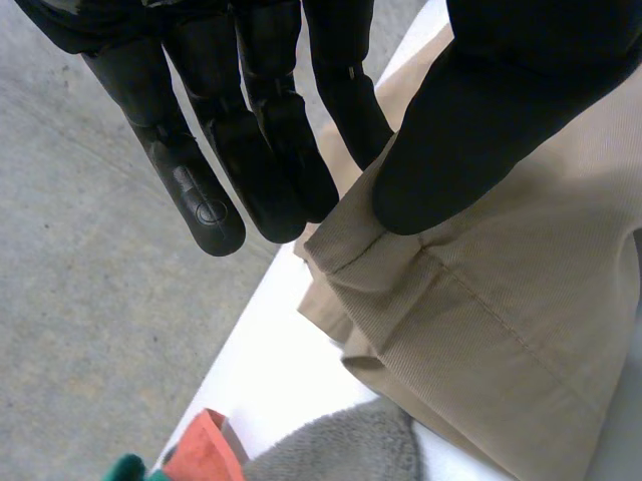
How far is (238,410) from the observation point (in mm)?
429

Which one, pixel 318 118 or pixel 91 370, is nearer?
pixel 91 370

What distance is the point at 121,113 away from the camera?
0.615m

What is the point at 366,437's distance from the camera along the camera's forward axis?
0.646 ft

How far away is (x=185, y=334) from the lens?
0.636 metres

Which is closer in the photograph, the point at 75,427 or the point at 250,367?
the point at 250,367

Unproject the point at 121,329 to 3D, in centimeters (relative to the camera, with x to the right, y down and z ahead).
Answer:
(-30.7, 13.1, 60.0)

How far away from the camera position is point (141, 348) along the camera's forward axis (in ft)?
2.001

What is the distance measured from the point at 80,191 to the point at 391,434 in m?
0.586

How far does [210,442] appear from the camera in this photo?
1.133 ft

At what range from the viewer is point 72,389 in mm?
571

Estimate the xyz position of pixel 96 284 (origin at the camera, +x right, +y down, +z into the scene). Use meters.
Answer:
(-0.339, 0.061, 0.590)

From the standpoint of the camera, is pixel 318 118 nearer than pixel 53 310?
No

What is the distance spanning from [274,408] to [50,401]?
40.8cm

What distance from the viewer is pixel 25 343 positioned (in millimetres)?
551

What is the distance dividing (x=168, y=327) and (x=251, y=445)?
334 mm

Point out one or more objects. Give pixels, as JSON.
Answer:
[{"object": "stitched hem", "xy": [350, 232]}]

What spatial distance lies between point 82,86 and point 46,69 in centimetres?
5.0
